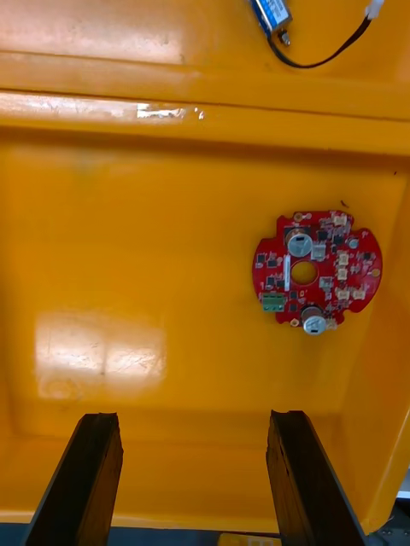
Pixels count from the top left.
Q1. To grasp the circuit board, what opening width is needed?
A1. ~0.085 metres

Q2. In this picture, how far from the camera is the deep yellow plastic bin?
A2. ~0.230 metres

